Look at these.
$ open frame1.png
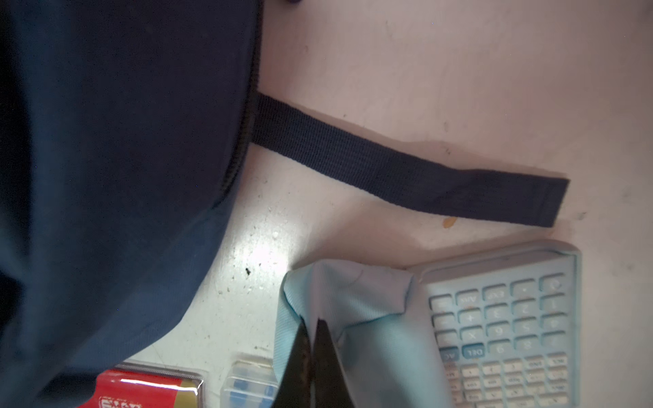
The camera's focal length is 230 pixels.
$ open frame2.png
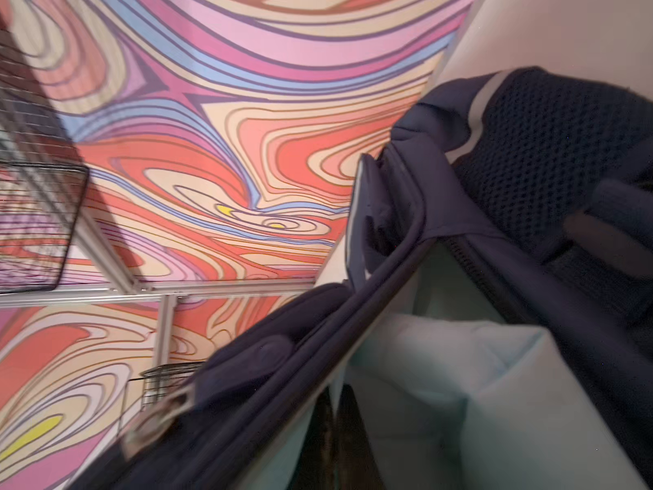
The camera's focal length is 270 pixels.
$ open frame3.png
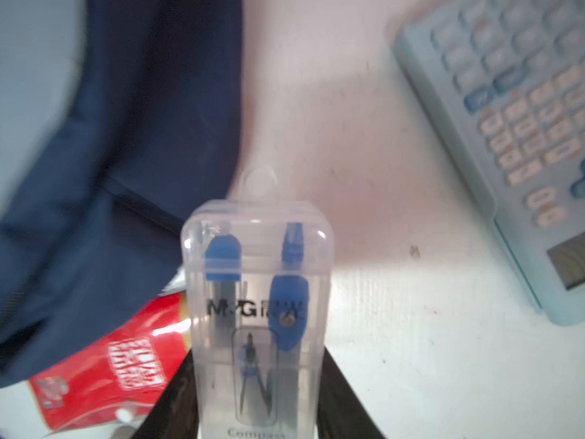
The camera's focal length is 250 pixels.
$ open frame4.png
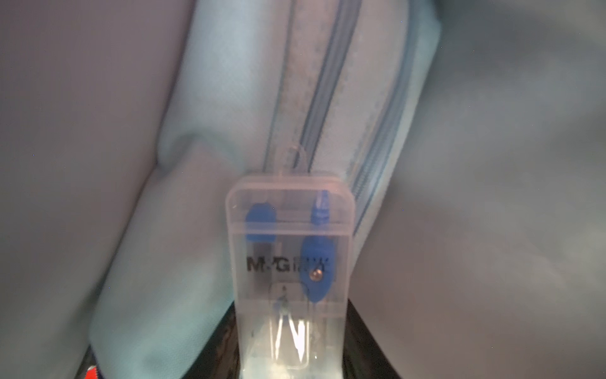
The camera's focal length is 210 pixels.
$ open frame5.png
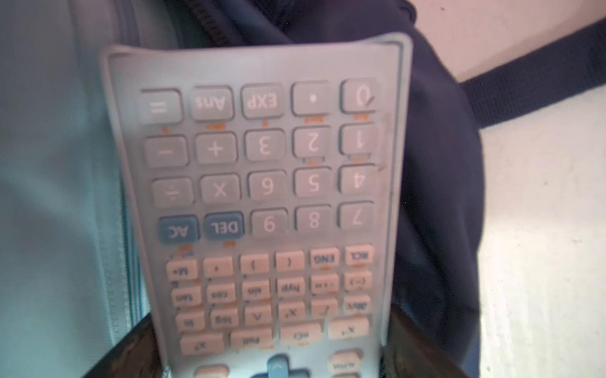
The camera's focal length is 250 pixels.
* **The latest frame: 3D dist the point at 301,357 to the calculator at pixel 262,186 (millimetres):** 55
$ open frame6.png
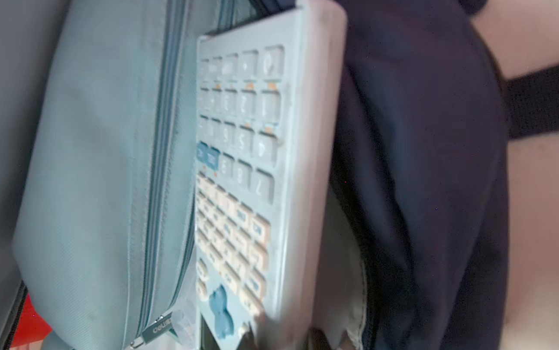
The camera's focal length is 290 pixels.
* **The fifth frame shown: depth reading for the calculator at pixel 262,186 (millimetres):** 66
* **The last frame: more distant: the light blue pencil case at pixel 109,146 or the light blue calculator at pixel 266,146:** light blue pencil case
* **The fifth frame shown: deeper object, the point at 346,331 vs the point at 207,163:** point at 346,331
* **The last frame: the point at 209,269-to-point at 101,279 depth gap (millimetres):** 26
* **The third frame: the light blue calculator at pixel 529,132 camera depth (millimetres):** 140
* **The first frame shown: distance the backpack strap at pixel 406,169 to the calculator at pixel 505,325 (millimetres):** 91
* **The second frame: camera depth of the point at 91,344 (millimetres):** 663
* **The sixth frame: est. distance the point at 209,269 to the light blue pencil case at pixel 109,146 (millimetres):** 70
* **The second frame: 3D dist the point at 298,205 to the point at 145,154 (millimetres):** 239
